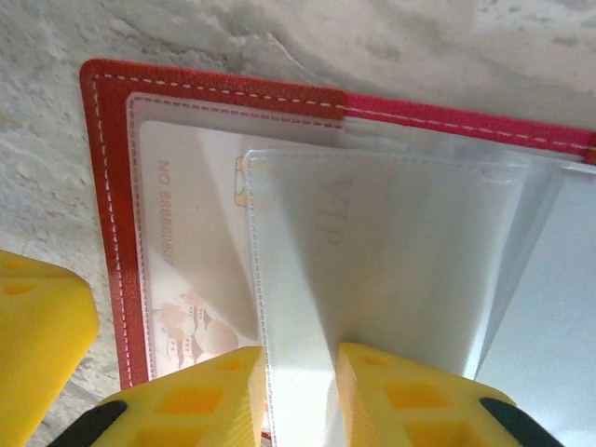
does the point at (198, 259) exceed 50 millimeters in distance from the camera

yep

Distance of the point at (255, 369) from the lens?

80 millimeters

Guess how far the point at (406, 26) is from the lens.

66 millimeters

